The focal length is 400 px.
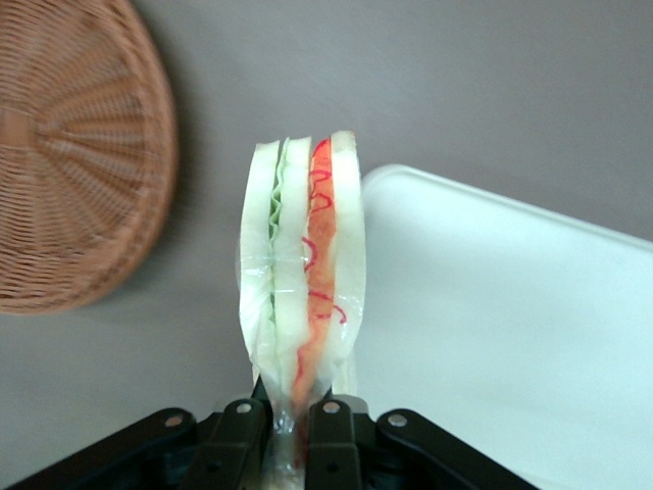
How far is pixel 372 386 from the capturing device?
1.223 ft

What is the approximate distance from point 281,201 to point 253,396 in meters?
0.07

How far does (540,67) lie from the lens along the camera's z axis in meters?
0.30

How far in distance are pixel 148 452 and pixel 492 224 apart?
0.30 meters

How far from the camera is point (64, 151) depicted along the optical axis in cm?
32.5

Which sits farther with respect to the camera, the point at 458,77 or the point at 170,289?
the point at 170,289

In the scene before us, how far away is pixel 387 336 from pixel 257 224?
24.8cm

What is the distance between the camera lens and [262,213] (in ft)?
0.47

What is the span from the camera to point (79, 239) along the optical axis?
34.0 centimetres

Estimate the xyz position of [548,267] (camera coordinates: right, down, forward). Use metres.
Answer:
(0.186, 0.015, 0.333)

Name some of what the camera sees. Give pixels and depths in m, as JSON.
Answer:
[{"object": "sandwich", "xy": [302, 296], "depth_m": 0.131}]

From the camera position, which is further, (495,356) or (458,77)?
(495,356)

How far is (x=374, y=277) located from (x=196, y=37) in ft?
0.79

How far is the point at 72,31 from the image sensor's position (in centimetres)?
30.1

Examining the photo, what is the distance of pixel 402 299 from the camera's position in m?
0.35

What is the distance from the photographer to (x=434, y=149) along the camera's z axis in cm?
31.8

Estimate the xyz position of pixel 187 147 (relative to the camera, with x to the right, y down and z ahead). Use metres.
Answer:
(-0.118, -0.086, 0.329)

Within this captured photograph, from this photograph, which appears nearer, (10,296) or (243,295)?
(243,295)
